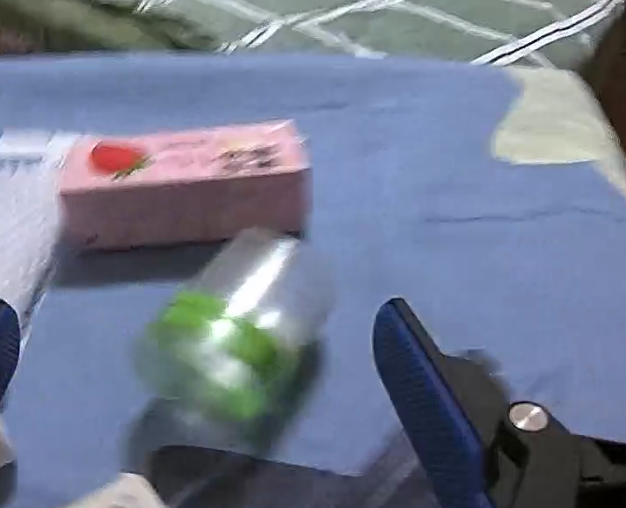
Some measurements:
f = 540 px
- direct distance the pink strawberry carton at <188, 190>–the green label at <241, 326>: 9.5 cm.
- depth to the blue-covered table at <465, 190>: 30.5 cm.
- the green label at <241, 326> range from camera: 17.8 cm.
